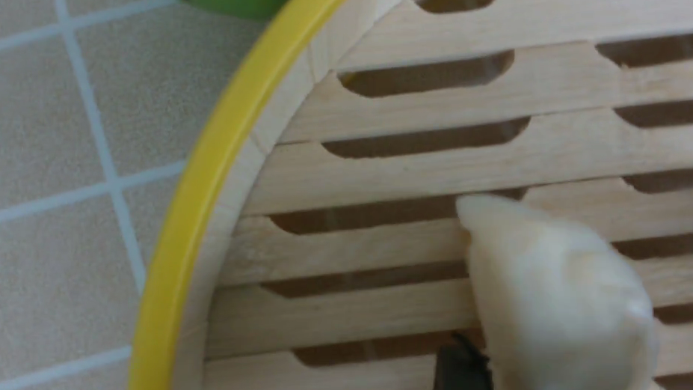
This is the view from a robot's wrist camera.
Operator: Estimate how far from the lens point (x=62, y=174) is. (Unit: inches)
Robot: Approx. 6.3 in.
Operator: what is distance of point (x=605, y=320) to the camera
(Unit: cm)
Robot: Approx. 11.7 cm.
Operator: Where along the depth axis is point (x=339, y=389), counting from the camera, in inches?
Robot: Approx. 5.0 in.
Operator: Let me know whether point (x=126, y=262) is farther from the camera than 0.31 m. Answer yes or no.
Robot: No.
